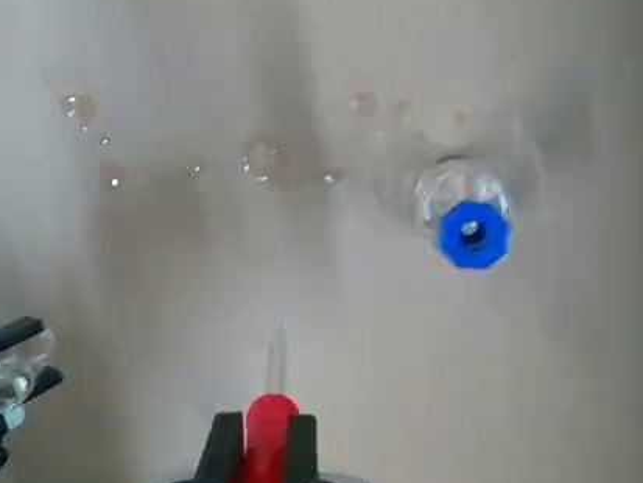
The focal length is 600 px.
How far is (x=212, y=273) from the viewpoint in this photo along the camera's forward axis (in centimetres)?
45.6

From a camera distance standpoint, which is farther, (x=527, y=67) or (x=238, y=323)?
(x=238, y=323)

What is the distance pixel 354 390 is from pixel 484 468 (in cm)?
11.5

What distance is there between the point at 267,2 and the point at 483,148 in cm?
17.4

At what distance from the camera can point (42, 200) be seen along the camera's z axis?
462 millimetres

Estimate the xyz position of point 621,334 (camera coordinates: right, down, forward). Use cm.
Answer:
(20.6, 6.4, 42.1)

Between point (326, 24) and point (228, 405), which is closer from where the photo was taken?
point (326, 24)

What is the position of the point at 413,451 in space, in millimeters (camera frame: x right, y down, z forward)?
(70, 161, 468)

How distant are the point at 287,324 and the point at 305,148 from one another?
13.4 centimetres

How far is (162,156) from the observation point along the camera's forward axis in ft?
1.438

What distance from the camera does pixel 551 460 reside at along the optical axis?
0.452 meters

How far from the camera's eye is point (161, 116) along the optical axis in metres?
0.430

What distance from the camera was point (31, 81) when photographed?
439 mm

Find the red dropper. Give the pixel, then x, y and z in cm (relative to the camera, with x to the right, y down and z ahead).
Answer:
(267, 435), at (-1.4, 4.8, 14.9)

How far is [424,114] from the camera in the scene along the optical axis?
403mm

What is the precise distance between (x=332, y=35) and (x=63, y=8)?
19.6 centimetres

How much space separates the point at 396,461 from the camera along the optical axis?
1.550 feet

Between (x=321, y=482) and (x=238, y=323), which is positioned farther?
(x=238, y=323)
